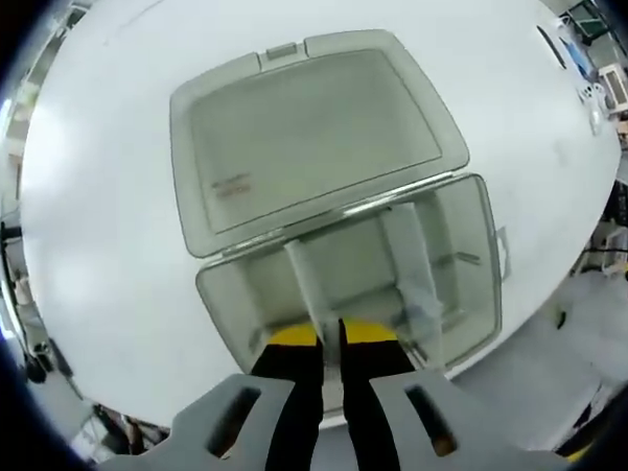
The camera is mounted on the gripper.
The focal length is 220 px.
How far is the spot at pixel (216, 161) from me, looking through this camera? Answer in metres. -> 0.11
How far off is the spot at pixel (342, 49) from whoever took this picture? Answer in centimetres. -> 11
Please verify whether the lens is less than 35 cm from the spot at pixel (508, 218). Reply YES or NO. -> YES
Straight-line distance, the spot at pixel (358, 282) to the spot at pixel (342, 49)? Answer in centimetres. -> 16
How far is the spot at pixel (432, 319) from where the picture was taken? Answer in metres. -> 0.10
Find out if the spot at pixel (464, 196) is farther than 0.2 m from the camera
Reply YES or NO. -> NO
